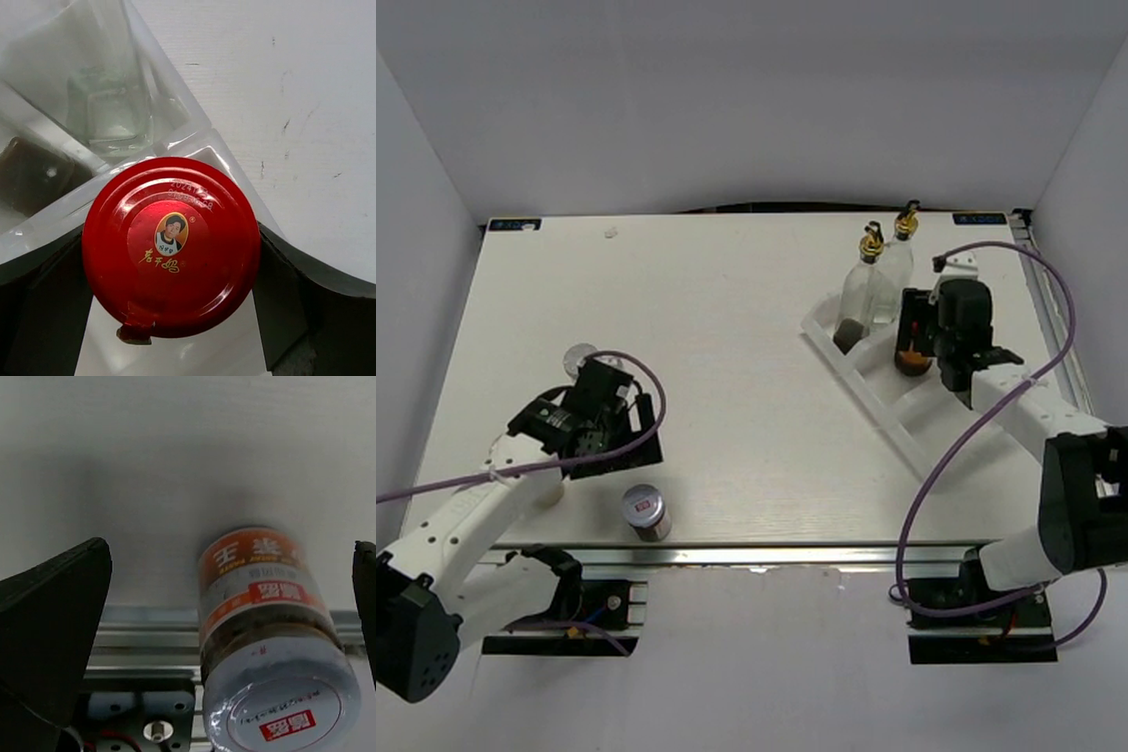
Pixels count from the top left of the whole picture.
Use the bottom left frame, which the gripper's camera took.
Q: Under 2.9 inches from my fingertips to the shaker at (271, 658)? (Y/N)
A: Y
